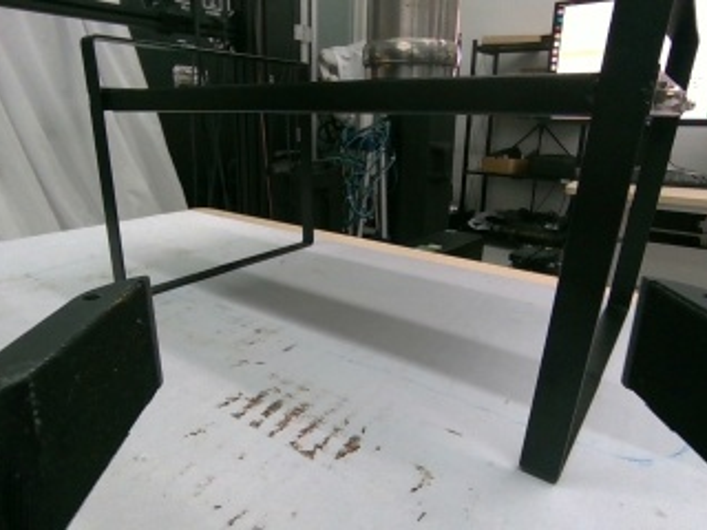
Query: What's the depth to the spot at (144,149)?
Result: 187.4 centimetres
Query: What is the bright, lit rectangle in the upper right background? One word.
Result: Monitor
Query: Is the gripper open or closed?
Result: It is open.
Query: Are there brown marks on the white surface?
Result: Yes, there are brown marks on the white surface.
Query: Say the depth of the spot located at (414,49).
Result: 19.6 centimetres
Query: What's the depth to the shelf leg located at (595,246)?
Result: 15.5 centimetres
